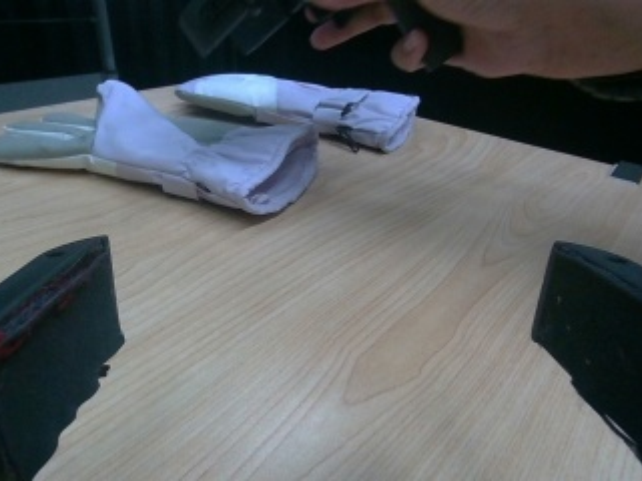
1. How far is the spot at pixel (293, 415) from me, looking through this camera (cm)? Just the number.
15.3
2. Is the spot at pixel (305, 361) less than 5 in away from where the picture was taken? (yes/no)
No.
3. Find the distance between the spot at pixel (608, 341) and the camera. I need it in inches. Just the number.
3.0
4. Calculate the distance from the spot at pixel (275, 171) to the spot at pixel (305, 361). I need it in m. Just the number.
0.137
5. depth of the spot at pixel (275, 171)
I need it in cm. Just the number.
27.3
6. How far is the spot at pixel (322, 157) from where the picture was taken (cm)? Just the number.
37.4
